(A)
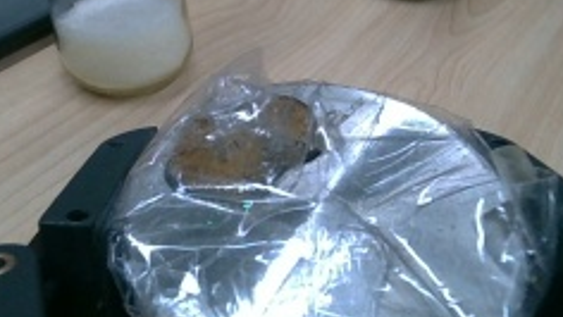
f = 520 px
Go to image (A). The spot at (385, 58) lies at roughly 33.3 centimeters from the camera.
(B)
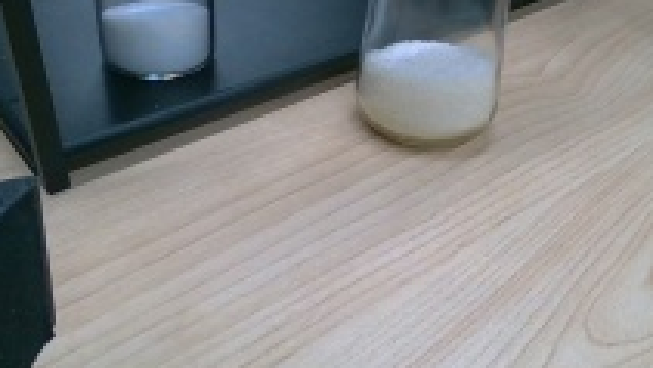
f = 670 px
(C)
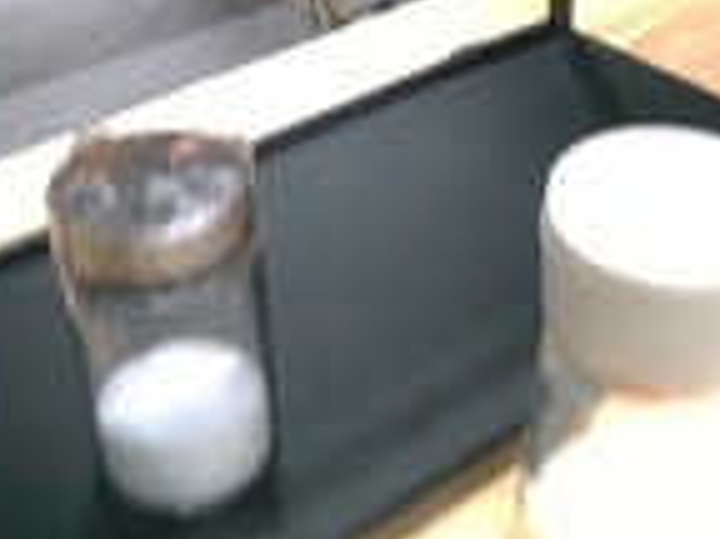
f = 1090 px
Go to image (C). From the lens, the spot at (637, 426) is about 24.6 centimeters away.
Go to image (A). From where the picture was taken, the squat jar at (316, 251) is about 7.1 centimeters away.
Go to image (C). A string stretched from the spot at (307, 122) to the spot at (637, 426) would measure 29.3 centimeters.
